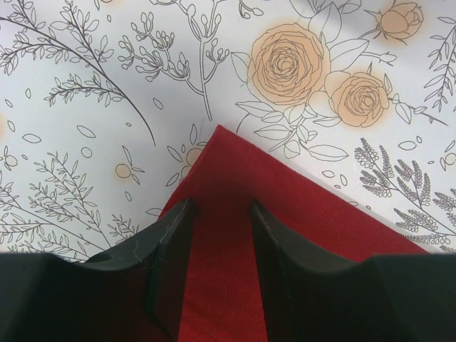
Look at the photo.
Query: If I'm looking through this camera, how far away is the red fabric at column 233, row 172? Tell me briefly.
Result: Measured from the camera, the red fabric at column 233, row 172 is 6 inches away.
